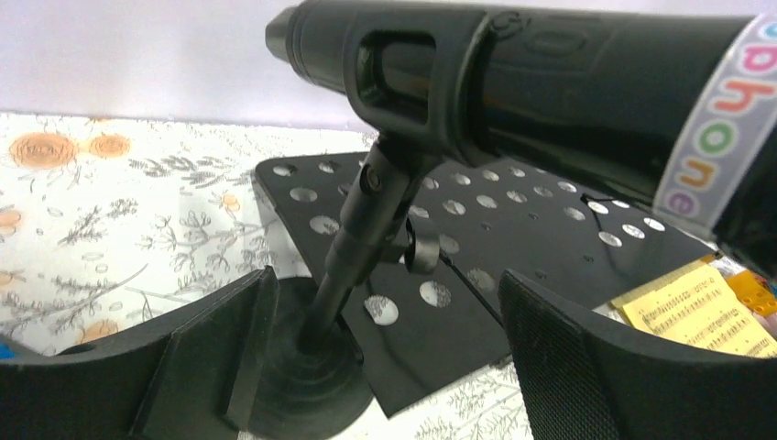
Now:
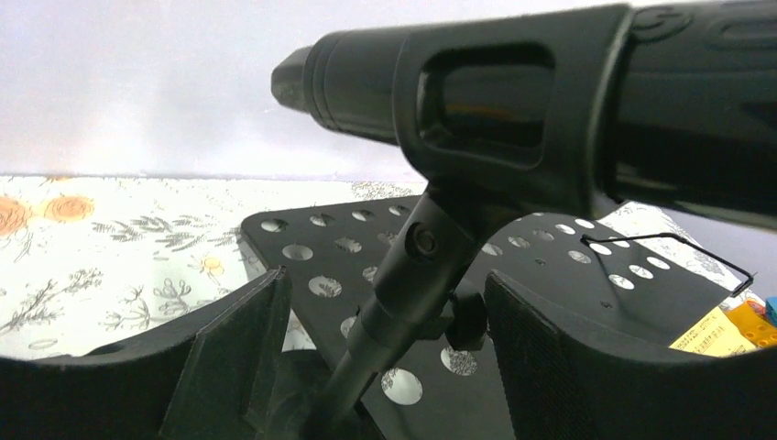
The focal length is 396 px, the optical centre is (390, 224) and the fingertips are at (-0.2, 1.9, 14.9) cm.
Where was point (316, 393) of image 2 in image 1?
[309, 309]
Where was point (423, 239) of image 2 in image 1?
[373, 177]
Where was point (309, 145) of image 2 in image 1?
[321, 95]
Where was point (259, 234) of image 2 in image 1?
[271, 177]
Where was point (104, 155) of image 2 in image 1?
[137, 99]
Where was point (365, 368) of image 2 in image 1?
[341, 284]
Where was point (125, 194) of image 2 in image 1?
[156, 136]
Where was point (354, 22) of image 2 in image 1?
out of view
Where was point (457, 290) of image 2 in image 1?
[412, 224]
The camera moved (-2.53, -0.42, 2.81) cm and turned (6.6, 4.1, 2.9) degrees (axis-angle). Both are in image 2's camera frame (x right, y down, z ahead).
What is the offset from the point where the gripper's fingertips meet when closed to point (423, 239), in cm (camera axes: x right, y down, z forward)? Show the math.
Same point in image 1: (373, 177)
Lens distortion: small
With the camera's turn undone = (373, 177) rotated by (-6.6, -4.1, -2.9) degrees = (343, 224)
Disparity in x = 343 - 423 = -80 px
Pixels from centre = 343 - 390 = -47 px
Depth = (focal length * move right - pixels from centre * move ahead) / disparity = (396 * (-2.53) - (-47) * 2.81) / (-80) = (-1001.88 - (-132.07)) / (-80) = -869.81 / (-80) = 10.9 cm
Right of the camera = (x - centre x) * depth / focal length = (423 - 390) * 10.9 / 396 = 0.9 cm
Down from the camera = (y - centre y) * depth / focal length = (239 - 224) * 10.9 / 396 = 0.4 cm
Offset = (right, down, depth) - fingertips = (0.9, 0.4, 10.9) - (-0.2, 1.9, 14.9) = (1.1, -1.5, -4.0) cm
Would closing now pinch that exact spot? no
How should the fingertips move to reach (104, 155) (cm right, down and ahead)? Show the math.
Same point in image 1: (137, 99)
Lens distortion: small
With the camera's turn undone = (137, 99) rotated by (-6.6, -4.1, -2.9) degrees = (98, 156)
Disparity in x = 98 - 104 = -6 px, too small to triangulate
Depth by eye: about 29.5 cm
Right of the camera: about -21.6 cm
Down from the camera: about -5.2 cm
Offset = (right, down, depth) - fingertips = (-21.6, -5.2, 29.5) - (-0.2, 1.9, 14.9) = (-21.4, -7.1, 14.6) cm
Would closing now pinch that exact spot? no
